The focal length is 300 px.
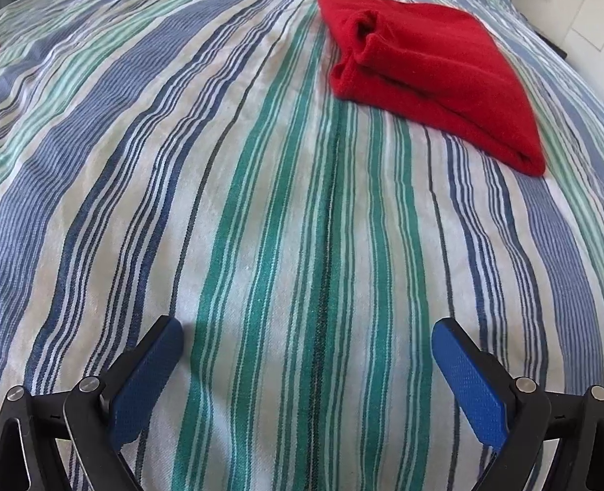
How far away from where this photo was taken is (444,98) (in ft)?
0.56

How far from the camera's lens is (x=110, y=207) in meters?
0.12

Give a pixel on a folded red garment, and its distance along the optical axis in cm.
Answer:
[433, 69], 16.1 cm

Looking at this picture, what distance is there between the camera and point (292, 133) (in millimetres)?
159

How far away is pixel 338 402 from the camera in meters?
0.10

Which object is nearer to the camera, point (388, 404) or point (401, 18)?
point (388, 404)

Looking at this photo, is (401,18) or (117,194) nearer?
(117,194)

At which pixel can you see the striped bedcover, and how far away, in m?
[260,201], 0.134 m

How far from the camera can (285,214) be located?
0.13 metres

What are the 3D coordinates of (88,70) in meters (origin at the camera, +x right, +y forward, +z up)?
(-0.178, 0.174, 0.143)

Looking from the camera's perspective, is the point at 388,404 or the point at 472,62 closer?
the point at 388,404

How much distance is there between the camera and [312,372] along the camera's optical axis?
103 mm

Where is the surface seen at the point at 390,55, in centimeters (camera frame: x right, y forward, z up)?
(5.5, 15.7, 11.7)

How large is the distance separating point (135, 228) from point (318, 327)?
0.09 metres

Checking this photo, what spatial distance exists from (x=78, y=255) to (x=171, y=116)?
9.4 centimetres

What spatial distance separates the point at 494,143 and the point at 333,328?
0.17 metres

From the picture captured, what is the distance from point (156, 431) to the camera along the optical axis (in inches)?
3.25

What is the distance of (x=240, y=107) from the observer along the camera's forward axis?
0.539ft

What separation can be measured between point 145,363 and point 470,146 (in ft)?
0.71
